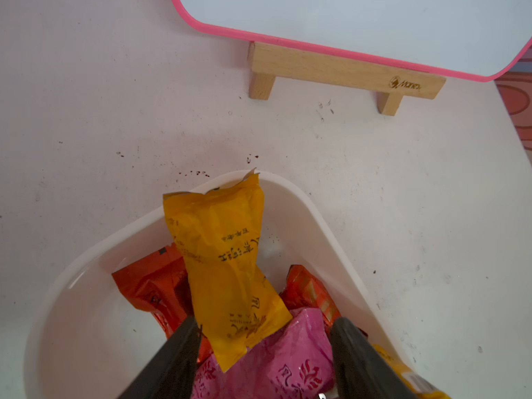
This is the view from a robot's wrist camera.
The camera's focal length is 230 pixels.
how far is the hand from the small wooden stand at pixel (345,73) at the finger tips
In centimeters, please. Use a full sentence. The straight-line distance between the gripper tips and the small wooden stand is 19.8 cm.
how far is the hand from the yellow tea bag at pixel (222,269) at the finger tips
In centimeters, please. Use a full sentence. The straight-line distance between the gripper tips and the yellow tea bag is 3.8 cm.
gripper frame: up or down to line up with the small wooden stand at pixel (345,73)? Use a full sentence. In the gripper's own frame, pointing straight at the small wooden stand at pixel (345,73) requires the gripper to move up.
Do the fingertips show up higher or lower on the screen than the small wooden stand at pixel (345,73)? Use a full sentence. The fingertips are lower in the image.
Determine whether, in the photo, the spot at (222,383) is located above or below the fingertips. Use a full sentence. The spot at (222,383) appears below the fingertips in the photo.
